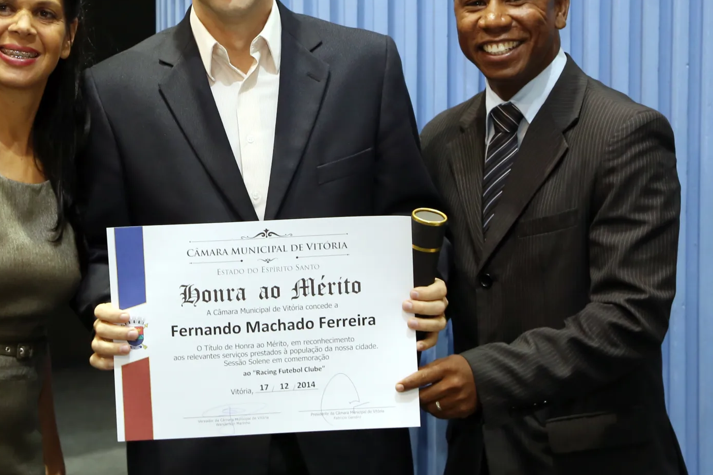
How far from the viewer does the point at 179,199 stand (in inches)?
68.4

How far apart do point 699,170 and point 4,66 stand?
1.53m

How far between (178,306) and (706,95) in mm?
1376

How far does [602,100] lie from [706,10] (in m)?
0.68

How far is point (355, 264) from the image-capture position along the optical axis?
1692mm

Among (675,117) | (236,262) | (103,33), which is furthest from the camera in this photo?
(103,33)

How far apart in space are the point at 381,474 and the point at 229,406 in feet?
0.98

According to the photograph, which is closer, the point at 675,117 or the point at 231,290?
the point at 231,290

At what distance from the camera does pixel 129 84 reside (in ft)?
5.87

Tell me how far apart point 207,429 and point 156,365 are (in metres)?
0.13

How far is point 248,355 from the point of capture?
1689 mm

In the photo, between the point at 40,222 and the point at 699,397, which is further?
the point at 699,397

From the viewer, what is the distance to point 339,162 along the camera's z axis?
5.83 ft

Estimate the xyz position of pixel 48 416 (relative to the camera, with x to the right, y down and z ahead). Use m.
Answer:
(-0.60, 0.35, 2.08)

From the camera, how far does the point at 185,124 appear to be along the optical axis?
1748 millimetres

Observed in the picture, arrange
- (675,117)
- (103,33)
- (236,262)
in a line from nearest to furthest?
(236,262) < (675,117) < (103,33)

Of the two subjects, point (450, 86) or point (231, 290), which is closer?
point (231, 290)

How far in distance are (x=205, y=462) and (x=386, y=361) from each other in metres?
0.34

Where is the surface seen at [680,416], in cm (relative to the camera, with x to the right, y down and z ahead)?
(73, 40, 255)

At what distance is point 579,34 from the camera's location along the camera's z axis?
8.18 feet

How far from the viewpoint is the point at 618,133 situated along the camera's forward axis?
1864 millimetres

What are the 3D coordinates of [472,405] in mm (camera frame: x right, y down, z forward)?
(186, 272, 1800)

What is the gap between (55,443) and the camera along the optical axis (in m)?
2.11
